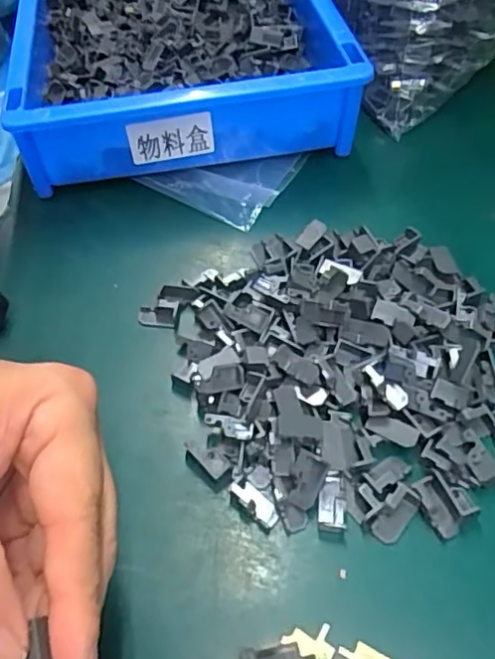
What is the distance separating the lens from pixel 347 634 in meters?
0.231

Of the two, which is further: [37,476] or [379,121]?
[379,121]

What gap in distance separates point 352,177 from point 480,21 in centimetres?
12.7

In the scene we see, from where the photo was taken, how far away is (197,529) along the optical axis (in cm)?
25.3

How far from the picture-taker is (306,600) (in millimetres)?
237

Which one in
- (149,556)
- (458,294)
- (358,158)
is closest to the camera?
(149,556)

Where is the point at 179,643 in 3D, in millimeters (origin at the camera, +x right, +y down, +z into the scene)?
(-26, 113, 229)

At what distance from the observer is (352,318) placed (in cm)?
29.5

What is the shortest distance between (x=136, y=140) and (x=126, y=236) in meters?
0.057

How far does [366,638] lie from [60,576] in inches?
4.89

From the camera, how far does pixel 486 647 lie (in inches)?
9.09

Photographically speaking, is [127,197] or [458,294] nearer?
[458,294]

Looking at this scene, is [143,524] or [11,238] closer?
[143,524]

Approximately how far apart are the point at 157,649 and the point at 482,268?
0.241 meters

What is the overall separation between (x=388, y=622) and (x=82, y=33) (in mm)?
408

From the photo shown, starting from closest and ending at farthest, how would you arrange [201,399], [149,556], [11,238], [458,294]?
[149,556]
[201,399]
[458,294]
[11,238]

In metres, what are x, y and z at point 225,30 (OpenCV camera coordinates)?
(-0.015, -0.206, 0.390)

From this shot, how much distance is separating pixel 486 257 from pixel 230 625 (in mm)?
227

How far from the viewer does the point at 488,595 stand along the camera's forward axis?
0.791ft

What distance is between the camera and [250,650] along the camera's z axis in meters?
0.227

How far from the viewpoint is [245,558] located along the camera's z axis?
24.7cm

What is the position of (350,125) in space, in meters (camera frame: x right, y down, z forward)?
(0.063, -0.125, 0.360)

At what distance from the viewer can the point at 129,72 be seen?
386 mm
